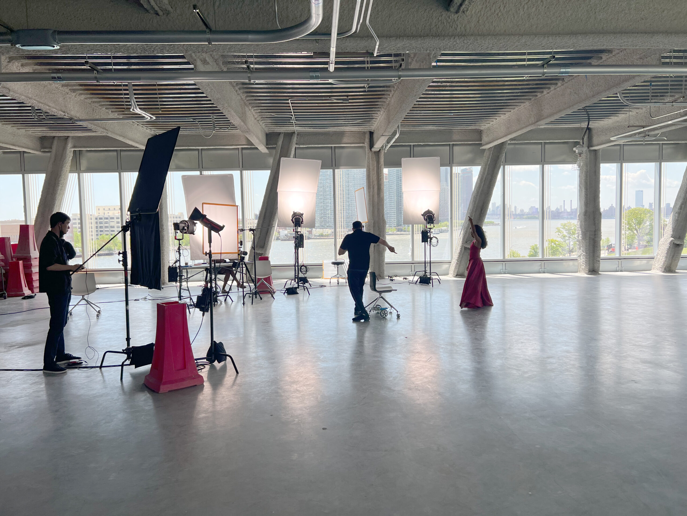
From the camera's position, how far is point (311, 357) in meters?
5.25

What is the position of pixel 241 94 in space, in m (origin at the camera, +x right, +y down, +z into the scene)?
(-2.02, -3.25, 8.89)

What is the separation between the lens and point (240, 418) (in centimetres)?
358

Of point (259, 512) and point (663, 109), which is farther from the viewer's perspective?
point (663, 109)

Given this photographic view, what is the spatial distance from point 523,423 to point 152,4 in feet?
16.0

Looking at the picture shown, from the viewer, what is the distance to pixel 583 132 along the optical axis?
43.8 feet

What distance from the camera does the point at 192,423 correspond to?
11.5ft

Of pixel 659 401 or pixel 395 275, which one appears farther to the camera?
pixel 395 275

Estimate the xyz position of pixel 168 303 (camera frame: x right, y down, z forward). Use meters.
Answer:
(-1.76, 0.46, 4.51)

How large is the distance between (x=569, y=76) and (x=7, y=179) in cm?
1507

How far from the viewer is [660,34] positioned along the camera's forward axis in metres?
4.57

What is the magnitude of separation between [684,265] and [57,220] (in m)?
16.9

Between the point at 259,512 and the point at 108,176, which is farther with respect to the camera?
the point at 108,176

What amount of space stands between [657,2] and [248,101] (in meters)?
7.22

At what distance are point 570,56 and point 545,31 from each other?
2843mm

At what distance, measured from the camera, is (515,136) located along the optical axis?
1248 cm

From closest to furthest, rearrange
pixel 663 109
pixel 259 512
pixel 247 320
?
pixel 259 512 < pixel 247 320 < pixel 663 109

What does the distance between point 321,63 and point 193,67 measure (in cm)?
205

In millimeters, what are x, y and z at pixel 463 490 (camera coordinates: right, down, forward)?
(683, 1319, 2539)

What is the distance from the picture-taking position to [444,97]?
942 centimetres

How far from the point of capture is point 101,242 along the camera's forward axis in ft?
45.6

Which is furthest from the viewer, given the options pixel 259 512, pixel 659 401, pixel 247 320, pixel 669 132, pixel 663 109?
pixel 669 132

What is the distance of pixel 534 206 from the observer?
46.3ft
